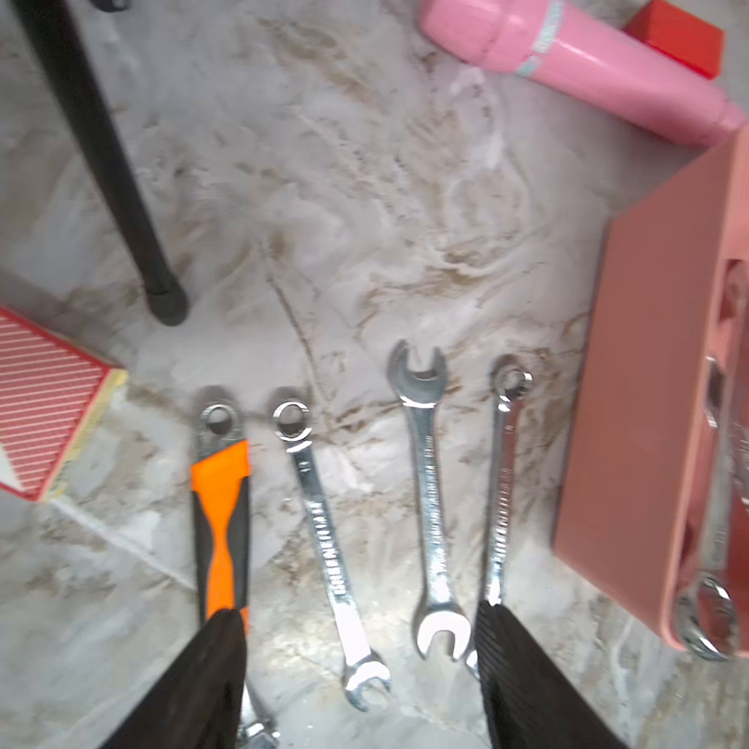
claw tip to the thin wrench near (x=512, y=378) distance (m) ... 0.197
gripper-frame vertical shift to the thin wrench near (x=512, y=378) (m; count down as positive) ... 0.024
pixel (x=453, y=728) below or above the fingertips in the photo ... below
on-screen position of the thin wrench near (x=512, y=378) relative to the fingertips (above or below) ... above
